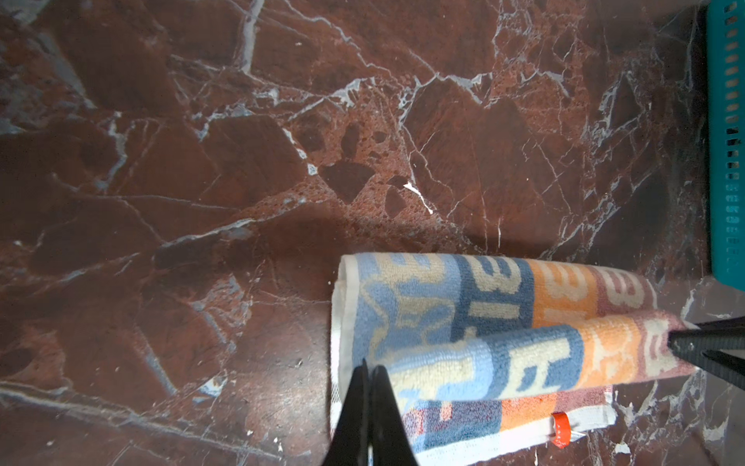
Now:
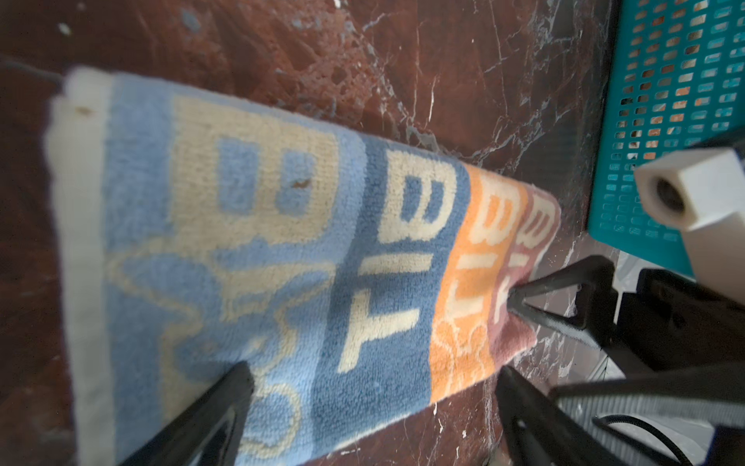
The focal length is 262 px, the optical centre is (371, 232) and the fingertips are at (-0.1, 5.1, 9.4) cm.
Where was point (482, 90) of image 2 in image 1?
[542, 206]
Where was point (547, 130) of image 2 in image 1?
[622, 203]
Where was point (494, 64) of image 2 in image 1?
[550, 183]
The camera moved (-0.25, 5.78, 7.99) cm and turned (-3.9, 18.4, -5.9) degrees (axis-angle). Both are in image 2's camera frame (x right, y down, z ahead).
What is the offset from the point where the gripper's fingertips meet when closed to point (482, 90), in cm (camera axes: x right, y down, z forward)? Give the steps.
In image 1: (542, 206)
Lens distortion: small
Without the rotation = (542, 206) rotated by (3.9, -18.4, 5.9) degrees = (443, 204)
Disparity in y = 204 - 90 = 114 px
Pixels from centre = 204 - 232 = -28 px
Depth = (focal length * move down - pixels from centre * move ahead) / disparity = (262 * 5.78 - (-28) * 7.99) / 114 = (1514.36 - (-223.72)) / 114 = 1738.08 / 114 = 15.2 cm
Right of the camera ≈ 6.5 cm
Down from the camera ≈ -7.7 cm
From the fingertips = (right, down, depth) - fingertips = (6.5, -7.7, 15.2) - (-0.1, 5.1, 9.4) = (6.6, -12.8, 5.8) cm
Would the fingertips close on that exact spot? no
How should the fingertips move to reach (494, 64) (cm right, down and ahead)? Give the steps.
In image 1: (550, 183)
Lens distortion: small
Without the rotation = (550, 183) rotated by (3.9, -18.4, 5.9) degrees = (451, 185)
Disparity in y = 185 - 64 = 121 px
Pixels from centre = 185 - 232 = -47 px
Depth = (focal length * move down - pixels from centre * move ahead) / disparity = (262 * 5.78 - (-47) * 7.99) / 121 = (1514.36 - (-375.53)) / 121 = 1889.89 / 121 = 15.6 cm
Right of the camera ≈ 7.4 cm
Down from the camera ≈ -9.3 cm
From the fingertips = (right, down, depth) - fingertips = (7.4, -9.3, 15.6) - (-0.1, 5.1, 9.4) = (7.5, -14.4, 6.2) cm
Would the fingertips close on that exact spot? no
